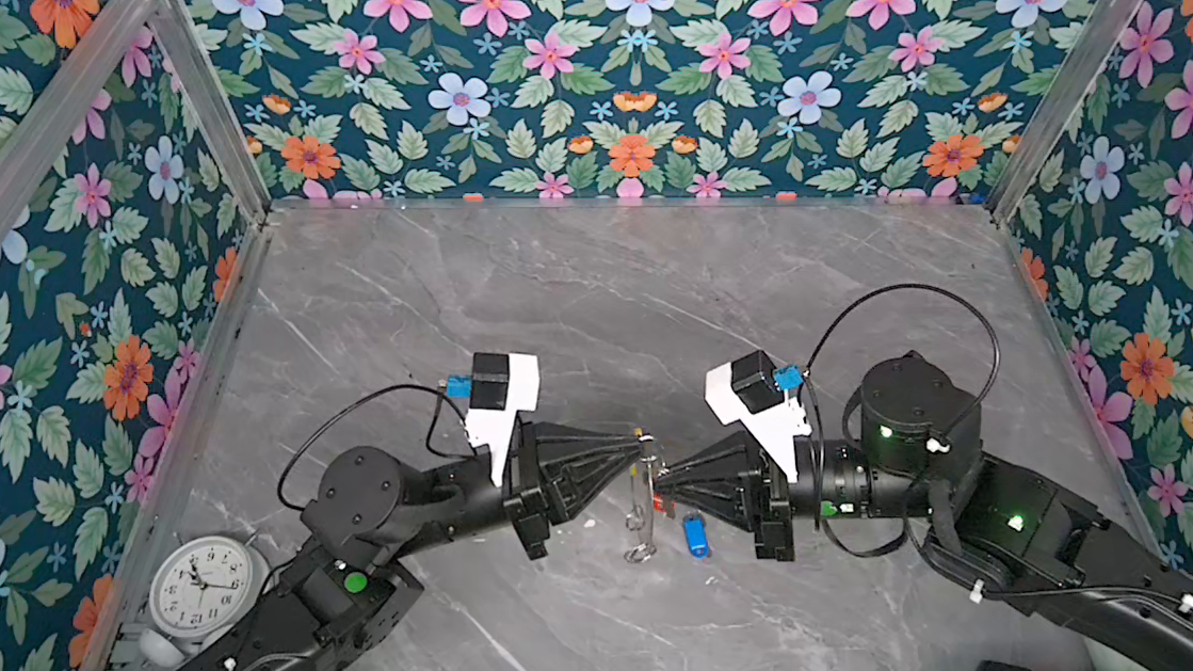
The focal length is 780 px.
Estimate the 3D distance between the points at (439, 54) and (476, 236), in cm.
27.3
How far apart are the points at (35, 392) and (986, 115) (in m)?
1.25
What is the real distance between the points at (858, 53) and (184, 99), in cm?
92.7
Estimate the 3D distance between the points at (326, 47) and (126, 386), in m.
0.50
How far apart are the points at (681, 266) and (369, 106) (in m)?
0.51
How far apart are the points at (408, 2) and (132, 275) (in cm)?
48.5
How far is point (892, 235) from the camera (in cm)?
119.9
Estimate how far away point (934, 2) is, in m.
1.00
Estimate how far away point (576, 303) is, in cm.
111.4
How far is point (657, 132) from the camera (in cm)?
116.9
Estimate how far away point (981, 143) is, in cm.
118.0
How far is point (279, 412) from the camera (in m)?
1.01
